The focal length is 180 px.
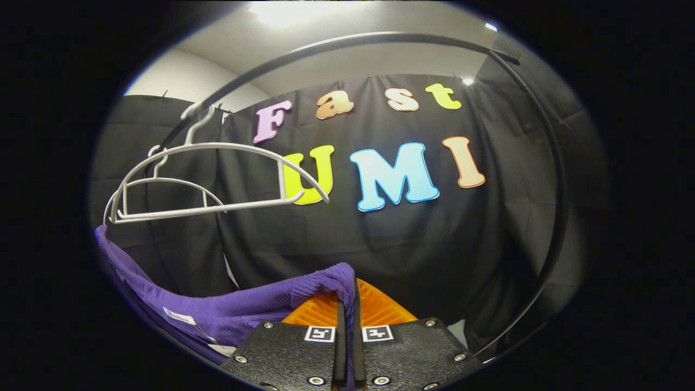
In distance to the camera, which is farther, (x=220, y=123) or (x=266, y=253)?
(x=220, y=123)

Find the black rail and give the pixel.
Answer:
[335,43]

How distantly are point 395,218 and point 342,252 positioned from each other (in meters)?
0.276

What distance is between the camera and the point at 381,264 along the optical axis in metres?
0.669

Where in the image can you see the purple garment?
(217,309)

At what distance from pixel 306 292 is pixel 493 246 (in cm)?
91.2

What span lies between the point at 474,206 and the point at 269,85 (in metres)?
2.908

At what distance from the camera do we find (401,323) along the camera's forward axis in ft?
0.217

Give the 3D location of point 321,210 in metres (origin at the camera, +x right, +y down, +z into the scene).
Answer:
(-0.121, 0.059, 0.780)

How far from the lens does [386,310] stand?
8.5cm

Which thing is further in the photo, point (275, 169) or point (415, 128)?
point (275, 169)

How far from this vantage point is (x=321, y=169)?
0.841 meters

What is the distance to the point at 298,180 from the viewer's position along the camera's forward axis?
85.0 cm

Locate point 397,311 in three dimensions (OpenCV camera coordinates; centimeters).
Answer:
(3.0, 7.7, 8.3)

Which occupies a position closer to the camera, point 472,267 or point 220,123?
point 472,267

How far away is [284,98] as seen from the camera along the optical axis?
96.3 cm

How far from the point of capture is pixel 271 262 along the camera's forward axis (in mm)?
773

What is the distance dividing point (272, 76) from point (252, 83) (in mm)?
314

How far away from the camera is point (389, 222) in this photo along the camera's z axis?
27.61 inches
